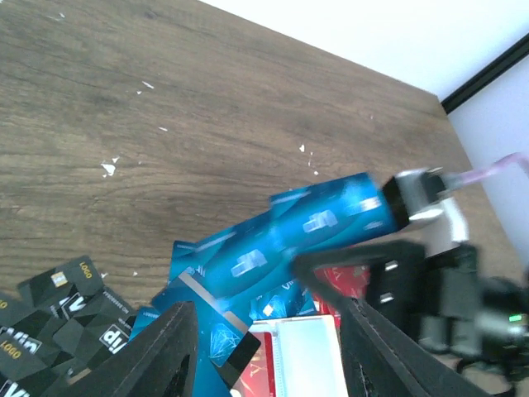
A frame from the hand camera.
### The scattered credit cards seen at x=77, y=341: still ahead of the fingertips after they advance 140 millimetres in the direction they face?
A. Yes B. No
B

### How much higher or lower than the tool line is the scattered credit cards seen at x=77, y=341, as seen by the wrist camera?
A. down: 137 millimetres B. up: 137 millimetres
A

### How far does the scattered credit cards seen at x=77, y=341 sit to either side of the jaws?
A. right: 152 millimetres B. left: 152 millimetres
B

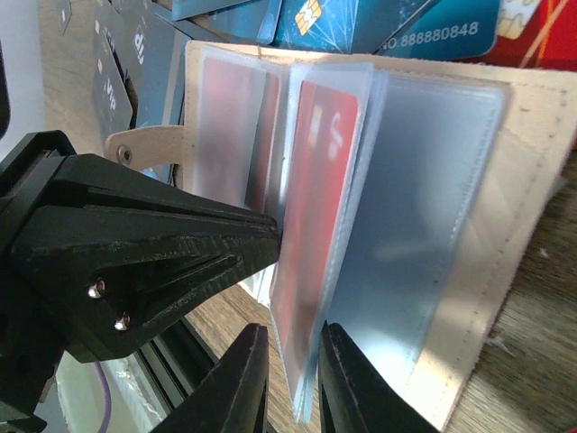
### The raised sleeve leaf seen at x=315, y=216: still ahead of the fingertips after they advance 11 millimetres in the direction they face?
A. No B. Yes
B

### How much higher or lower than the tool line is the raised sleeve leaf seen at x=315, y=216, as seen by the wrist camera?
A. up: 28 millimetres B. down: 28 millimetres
A

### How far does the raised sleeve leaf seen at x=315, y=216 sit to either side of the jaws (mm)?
right: 7 millimetres

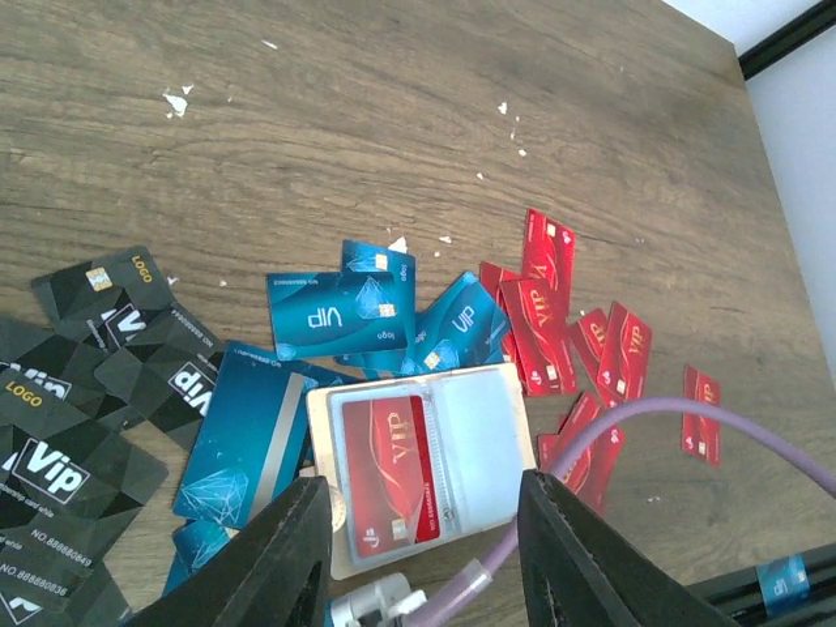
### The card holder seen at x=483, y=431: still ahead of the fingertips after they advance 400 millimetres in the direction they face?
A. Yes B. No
B

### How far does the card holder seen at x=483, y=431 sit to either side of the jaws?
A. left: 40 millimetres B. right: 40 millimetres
B

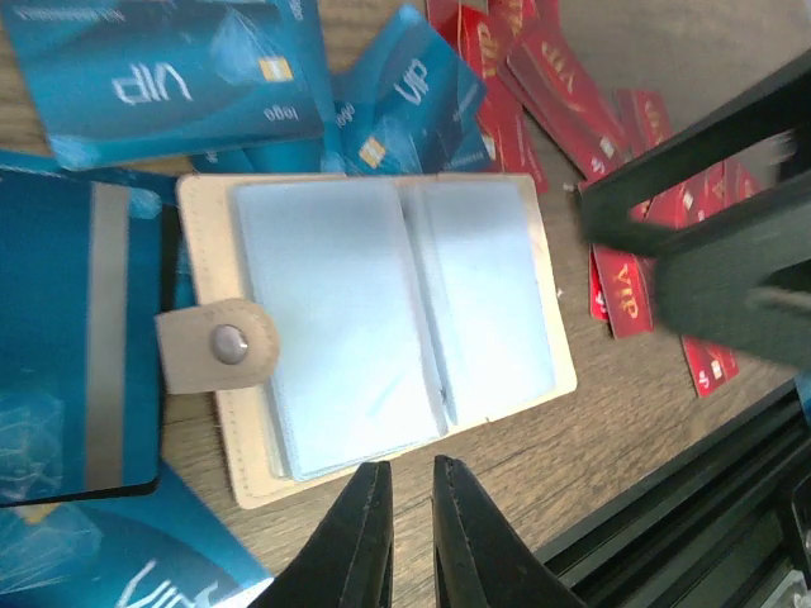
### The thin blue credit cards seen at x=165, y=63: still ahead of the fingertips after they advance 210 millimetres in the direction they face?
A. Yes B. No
B

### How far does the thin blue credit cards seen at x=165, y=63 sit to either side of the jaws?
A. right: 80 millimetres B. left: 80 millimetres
B

